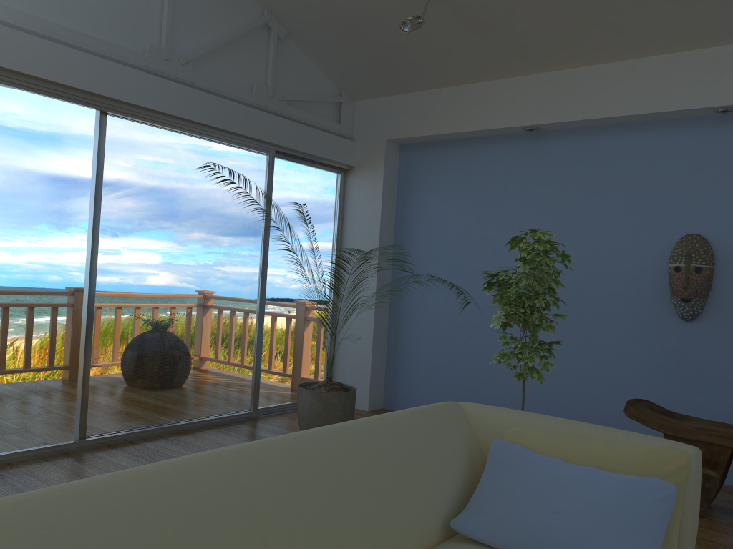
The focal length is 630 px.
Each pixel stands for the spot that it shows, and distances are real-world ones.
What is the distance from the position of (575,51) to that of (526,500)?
10.4ft

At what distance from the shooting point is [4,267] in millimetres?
3240

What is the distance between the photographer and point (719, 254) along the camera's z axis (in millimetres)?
3804

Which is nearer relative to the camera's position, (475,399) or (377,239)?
(475,399)

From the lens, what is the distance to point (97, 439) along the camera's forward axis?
3.67 meters

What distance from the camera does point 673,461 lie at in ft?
5.74

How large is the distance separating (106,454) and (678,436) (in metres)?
3.04

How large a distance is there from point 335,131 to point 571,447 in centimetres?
377

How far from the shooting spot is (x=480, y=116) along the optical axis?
15.1 ft

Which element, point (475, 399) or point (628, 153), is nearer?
point (628, 153)

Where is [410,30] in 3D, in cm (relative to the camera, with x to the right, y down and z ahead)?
(26, -146, 380)

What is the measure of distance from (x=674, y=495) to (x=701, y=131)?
2931mm

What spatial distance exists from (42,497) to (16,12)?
2935mm

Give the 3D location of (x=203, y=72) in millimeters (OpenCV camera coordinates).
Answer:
(-1072, -1332, 4180)

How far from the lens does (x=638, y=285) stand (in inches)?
161

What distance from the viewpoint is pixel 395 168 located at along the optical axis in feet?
17.2

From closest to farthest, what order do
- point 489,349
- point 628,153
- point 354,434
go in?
point 354,434, point 628,153, point 489,349

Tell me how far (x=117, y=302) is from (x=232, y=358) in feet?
3.21

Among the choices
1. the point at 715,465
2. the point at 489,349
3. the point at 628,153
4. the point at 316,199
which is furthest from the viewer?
the point at 316,199

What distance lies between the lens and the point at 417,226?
514 cm

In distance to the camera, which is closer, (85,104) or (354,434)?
(354,434)

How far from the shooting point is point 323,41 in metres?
4.69

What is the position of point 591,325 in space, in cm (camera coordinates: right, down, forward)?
(151, 34, 425)
